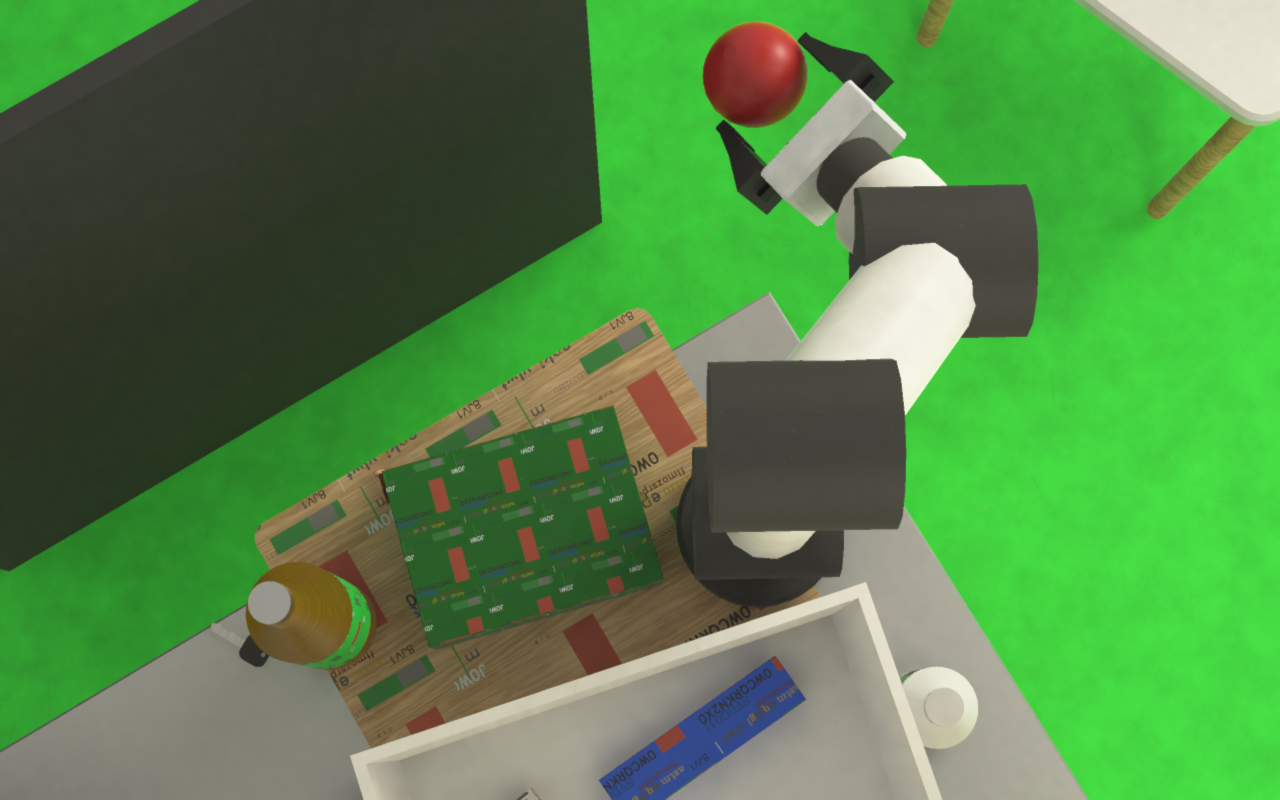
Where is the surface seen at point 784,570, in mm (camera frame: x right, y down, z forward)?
(113, 133, 1630)

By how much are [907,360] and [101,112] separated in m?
0.639

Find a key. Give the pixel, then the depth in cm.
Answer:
[245, 646], 175.4 cm

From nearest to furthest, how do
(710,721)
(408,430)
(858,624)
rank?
(858,624) → (710,721) → (408,430)

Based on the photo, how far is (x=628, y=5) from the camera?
2.792 metres

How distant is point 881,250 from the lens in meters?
1.375

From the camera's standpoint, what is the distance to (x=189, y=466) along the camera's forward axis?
2.694 meters

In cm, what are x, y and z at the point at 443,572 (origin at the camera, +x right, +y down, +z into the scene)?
(-16.1, 14.1, 170.7)

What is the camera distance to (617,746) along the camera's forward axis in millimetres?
1741

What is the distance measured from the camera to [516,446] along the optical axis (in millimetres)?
1723

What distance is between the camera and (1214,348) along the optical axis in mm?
2719

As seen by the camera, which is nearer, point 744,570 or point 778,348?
point 744,570

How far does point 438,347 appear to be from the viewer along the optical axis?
2.718 metres

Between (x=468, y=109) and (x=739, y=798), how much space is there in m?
0.715

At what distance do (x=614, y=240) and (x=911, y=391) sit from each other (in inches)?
57.25

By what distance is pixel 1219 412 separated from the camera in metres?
2.705

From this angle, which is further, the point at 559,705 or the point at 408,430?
the point at 408,430

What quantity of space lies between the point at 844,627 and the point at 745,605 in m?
0.094
